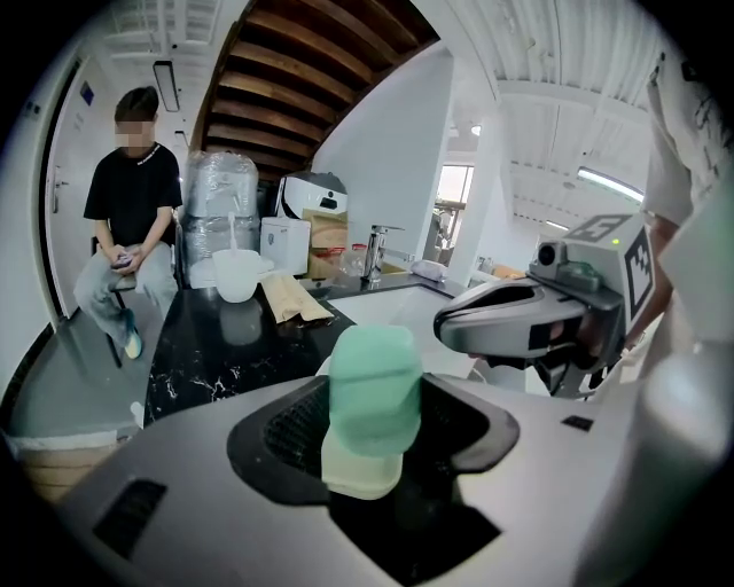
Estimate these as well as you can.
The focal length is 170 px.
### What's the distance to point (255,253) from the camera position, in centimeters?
28.8

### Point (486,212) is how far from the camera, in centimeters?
151.6

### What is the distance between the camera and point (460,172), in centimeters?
377.0

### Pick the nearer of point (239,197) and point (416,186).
point (239,197)

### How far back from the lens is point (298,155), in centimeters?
163.7

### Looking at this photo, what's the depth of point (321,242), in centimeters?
112.2

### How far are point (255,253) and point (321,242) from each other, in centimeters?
88.5

